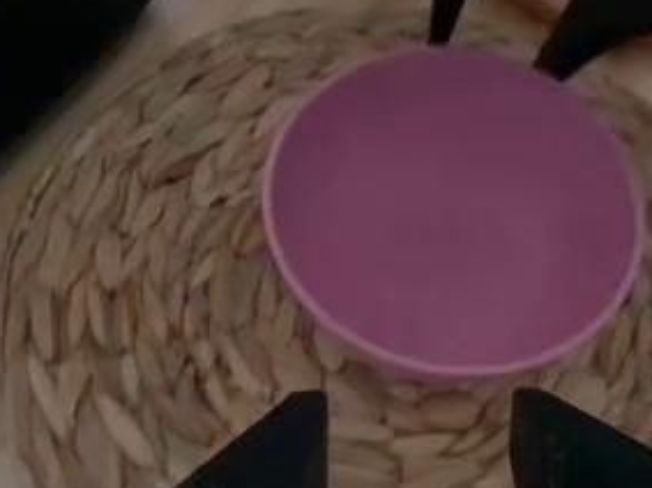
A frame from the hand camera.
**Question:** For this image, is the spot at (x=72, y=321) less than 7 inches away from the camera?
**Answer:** No

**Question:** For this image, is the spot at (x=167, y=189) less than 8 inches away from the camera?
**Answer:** No

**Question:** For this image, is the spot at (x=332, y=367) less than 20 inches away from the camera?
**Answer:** Yes

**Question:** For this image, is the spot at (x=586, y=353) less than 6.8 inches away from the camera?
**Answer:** No

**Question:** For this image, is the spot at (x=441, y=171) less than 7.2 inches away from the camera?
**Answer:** No

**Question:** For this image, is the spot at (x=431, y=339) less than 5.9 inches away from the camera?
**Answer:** No

